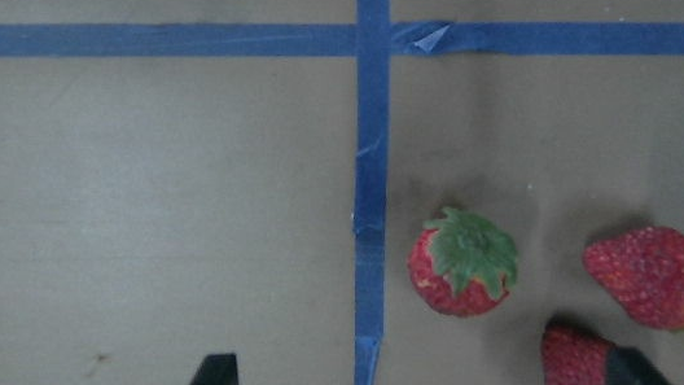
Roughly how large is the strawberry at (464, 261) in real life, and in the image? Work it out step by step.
Actual size ≈ 3.1 cm
Edge pixels: (440, 311), (486, 219)
Apparent size = √((486 − 440)² + (311 − 219)²) = 103 px
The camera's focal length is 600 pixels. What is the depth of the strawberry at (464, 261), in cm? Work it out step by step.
Depth = focal length × actual size ÷ apparent size = 600 × 3.1 ÷ 103 = 18.1 cm
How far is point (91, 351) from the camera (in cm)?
21.1
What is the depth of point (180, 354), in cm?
21.1
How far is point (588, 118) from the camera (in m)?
0.193
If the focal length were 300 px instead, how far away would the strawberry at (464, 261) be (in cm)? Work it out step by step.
Depth = focal length × actual size ÷ apparent size = 300 × 3.1 ÷ 103 = 9.0 cm
